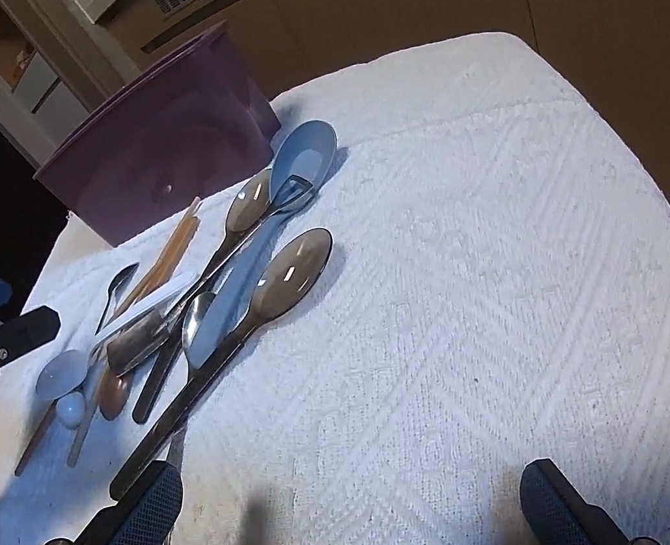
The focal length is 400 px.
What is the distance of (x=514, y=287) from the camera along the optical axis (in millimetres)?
141

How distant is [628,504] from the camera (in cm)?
7.8

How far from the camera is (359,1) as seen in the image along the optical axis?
592 mm

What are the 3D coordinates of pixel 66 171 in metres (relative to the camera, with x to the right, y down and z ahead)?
(-0.213, -0.091, 0.262)

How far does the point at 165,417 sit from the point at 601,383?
0.182m

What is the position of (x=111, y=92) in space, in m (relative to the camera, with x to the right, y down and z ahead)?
(-0.588, -0.507, 0.875)

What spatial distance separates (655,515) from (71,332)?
0.373 meters

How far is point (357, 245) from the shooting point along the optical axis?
0.190 metres

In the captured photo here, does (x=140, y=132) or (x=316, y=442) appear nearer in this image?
(x=316, y=442)

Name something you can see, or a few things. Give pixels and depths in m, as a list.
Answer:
- cloth-covered table (510, 268): 0.147 m

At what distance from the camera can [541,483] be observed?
8.3 centimetres

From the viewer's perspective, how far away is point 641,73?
1.444 ft

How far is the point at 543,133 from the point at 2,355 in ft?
0.964

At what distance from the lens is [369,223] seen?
19.6cm

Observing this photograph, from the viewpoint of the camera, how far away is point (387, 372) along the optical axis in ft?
0.461

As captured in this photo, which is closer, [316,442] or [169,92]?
[316,442]

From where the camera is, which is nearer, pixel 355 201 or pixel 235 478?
pixel 235 478

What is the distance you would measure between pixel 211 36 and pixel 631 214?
0.262 meters
